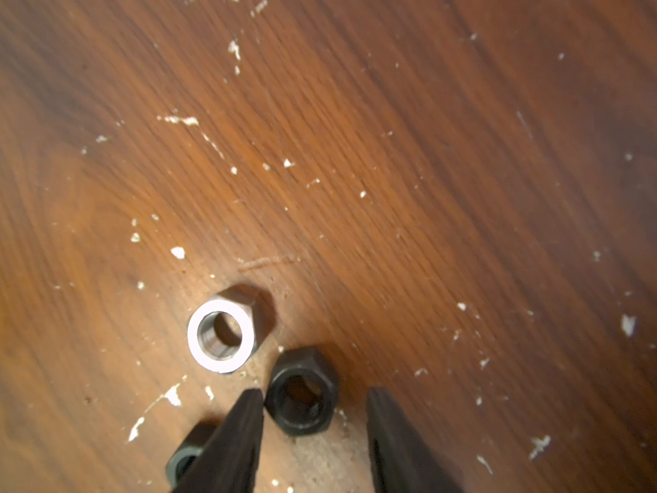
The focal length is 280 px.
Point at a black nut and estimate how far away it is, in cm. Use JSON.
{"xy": [302, 397], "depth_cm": 10.4}
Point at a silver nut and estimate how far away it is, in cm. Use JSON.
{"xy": [222, 335], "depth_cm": 10.6}
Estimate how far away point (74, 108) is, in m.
0.116
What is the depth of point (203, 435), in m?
0.103
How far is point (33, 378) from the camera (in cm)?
11.7
